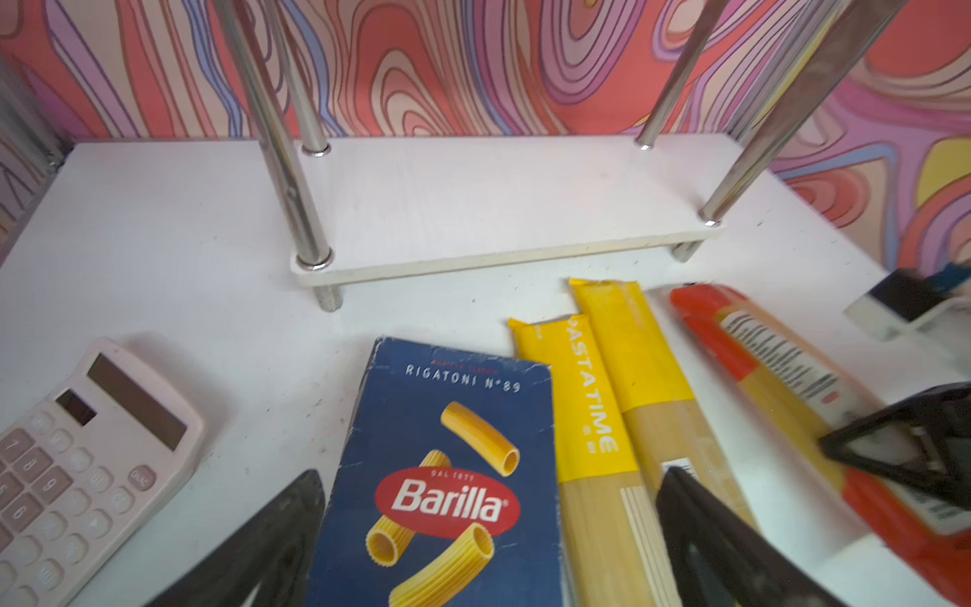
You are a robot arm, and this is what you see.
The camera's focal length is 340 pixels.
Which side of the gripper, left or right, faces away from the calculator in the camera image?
Right
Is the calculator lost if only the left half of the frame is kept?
No
